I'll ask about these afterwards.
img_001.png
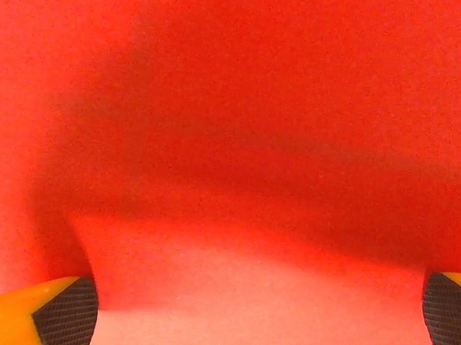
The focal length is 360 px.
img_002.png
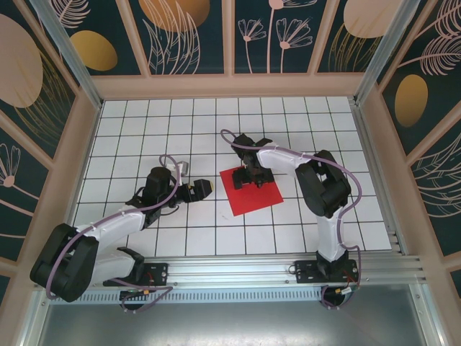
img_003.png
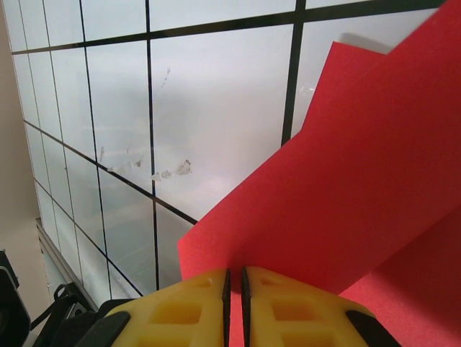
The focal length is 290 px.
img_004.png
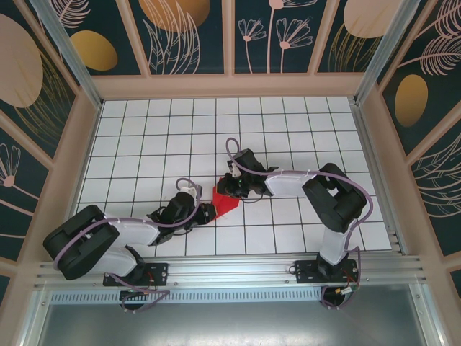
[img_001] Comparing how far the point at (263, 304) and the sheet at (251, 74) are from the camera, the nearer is the sheet at (251, 74).
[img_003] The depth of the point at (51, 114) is 0.339 m.
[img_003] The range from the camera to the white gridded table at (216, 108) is 0.133 m.
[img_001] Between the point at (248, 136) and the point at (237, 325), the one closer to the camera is the point at (248, 136).
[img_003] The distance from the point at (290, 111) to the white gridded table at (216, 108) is 0.040 m.
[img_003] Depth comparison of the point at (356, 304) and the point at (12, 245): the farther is the point at (12, 245).
